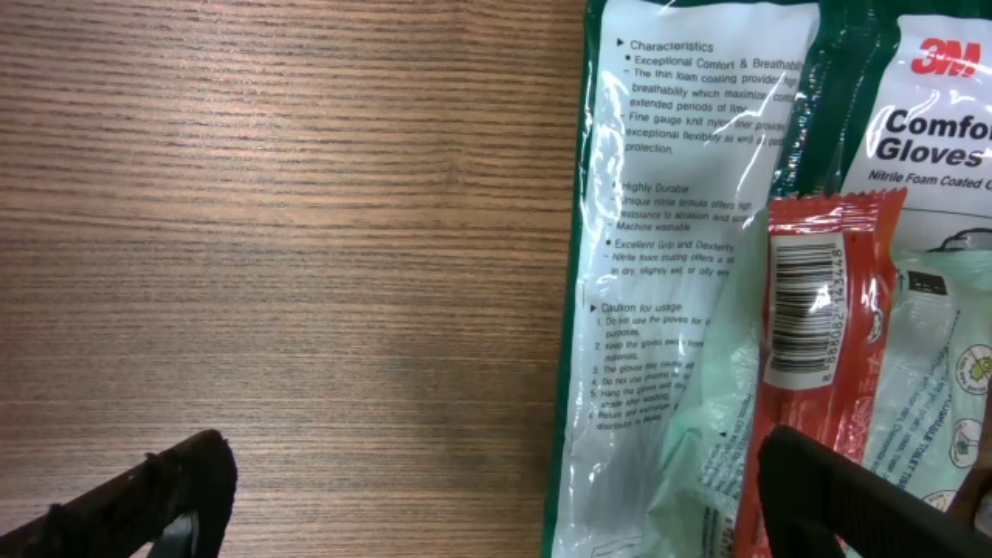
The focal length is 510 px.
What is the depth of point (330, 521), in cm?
17.0
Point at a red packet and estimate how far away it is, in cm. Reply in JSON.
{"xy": [831, 270], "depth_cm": 10.0}
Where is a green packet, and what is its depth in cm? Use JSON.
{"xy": [921, 451], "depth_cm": 12.6}
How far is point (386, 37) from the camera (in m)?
0.133
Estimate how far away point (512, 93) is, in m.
0.138
